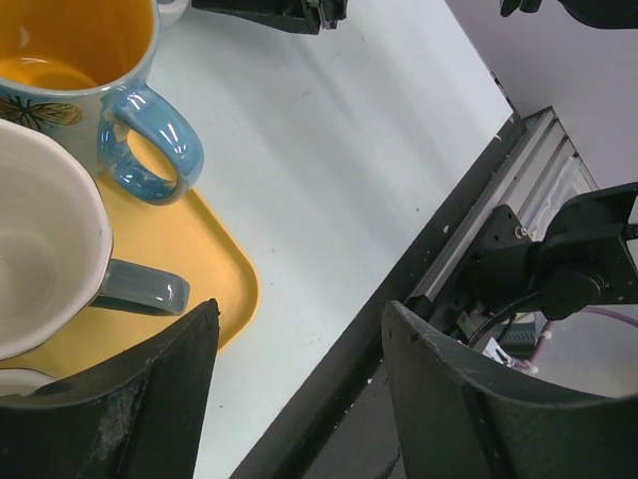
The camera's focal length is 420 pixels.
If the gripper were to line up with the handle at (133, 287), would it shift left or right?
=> From the hand's current position, the handle at (133, 287) is to the left.
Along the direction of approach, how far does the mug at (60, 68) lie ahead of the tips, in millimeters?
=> The approach depth from the fingertips to the mug at (60, 68) is about 159mm.
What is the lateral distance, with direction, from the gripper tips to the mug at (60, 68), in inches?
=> The left/right gap between the gripper fingers and the mug at (60, 68) measures 5.5in left.
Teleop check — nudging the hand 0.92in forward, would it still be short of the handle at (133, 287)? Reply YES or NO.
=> NO
